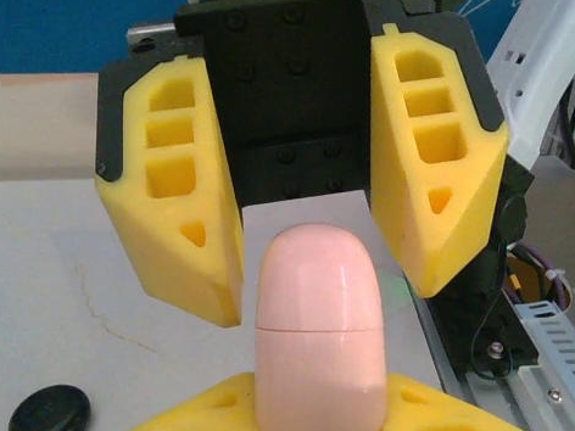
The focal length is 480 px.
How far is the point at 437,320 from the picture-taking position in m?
0.402

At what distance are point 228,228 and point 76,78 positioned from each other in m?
0.642

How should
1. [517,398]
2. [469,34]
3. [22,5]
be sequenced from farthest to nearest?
[22,5], [517,398], [469,34]

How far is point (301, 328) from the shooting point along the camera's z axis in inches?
2.62

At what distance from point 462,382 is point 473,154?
30.5 centimetres

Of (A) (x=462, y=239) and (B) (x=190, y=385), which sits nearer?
(A) (x=462, y=239)

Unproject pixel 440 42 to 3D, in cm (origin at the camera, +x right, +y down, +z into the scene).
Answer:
(3.8, -4.3, 11.7)

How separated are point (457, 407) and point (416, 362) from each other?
0.319 m

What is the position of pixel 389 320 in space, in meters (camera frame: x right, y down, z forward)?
(0.089, 0.092, 0.412)

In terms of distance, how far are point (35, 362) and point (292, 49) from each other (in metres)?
0.356

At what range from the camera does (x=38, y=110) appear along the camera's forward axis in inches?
26.53

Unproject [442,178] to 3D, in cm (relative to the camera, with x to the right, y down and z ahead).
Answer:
(3.2, -0.8, 9.7)

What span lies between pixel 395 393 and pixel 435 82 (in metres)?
0.071

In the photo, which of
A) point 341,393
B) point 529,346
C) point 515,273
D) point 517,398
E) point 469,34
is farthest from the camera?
point 515,273

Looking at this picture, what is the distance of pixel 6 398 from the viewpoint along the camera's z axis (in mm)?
355

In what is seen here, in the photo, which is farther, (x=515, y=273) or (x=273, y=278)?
(x=515, y=273)

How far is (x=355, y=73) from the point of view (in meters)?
0.146

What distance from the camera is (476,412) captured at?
7.0 cm

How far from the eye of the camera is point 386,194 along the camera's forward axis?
122mm

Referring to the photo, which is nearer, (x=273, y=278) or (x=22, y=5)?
(x=273, y=278)

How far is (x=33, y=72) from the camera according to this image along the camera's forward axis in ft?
2.133

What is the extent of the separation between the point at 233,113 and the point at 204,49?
2.7cm

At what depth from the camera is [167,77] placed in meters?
0.117
